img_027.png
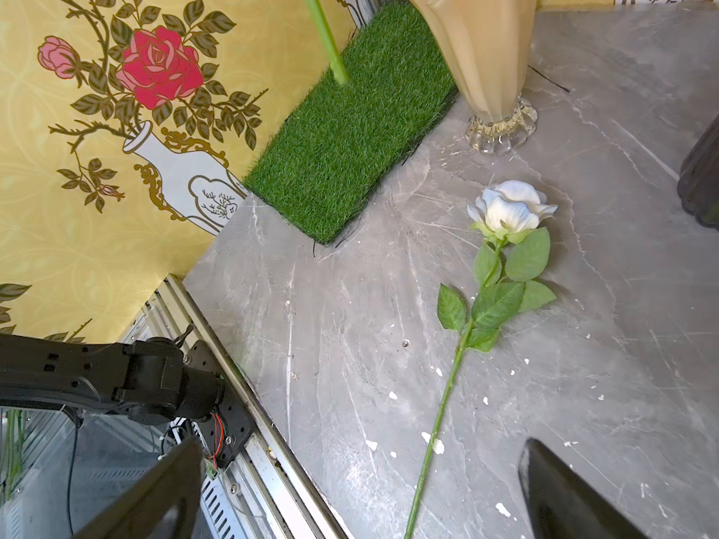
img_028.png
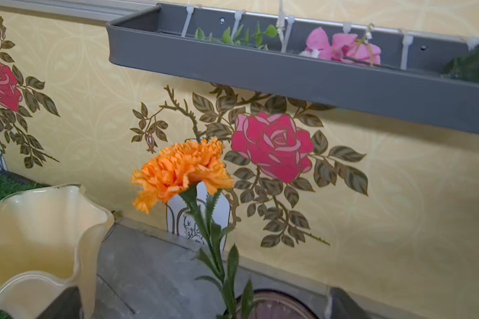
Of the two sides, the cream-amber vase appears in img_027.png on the right.
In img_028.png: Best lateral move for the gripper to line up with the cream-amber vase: left.
